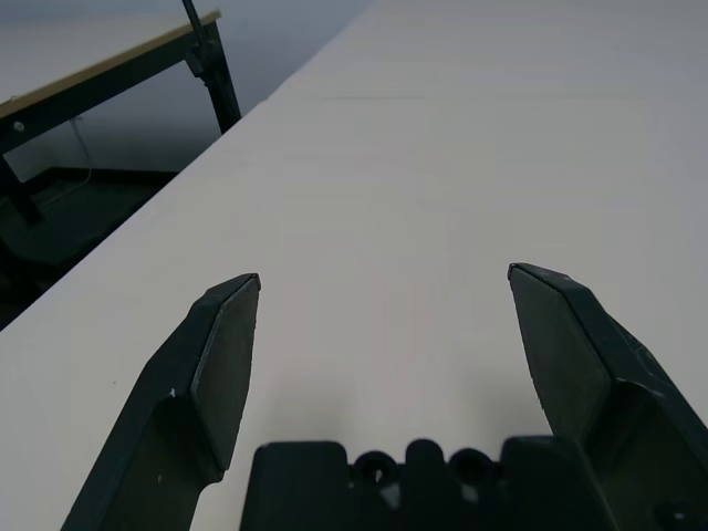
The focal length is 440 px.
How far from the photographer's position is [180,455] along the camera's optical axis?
0.083 metres

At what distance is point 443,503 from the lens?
6.2 centimetres

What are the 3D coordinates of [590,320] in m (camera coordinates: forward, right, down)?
(0.089, 0.048, 0.010)

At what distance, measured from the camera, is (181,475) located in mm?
84

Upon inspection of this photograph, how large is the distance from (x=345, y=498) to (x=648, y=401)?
5.4 cm

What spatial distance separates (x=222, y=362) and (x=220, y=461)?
21 millimetres

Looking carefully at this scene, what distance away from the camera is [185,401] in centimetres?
8.0

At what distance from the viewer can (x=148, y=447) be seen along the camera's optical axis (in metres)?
0.074

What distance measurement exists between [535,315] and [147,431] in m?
0.088

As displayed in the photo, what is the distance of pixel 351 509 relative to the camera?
0.062 meters

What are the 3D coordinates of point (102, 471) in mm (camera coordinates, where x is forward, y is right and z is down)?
(69, -41, 32)

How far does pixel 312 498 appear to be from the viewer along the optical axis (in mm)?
62

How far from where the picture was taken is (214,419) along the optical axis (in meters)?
0.088

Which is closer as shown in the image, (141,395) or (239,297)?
(141,395)

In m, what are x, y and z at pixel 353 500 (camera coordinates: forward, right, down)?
(0.062, -0.001, 0.033)

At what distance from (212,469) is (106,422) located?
0.117 m

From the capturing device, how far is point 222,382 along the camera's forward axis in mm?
94

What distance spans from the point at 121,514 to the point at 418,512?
0.150ft

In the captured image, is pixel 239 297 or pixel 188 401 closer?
pixel 188 401
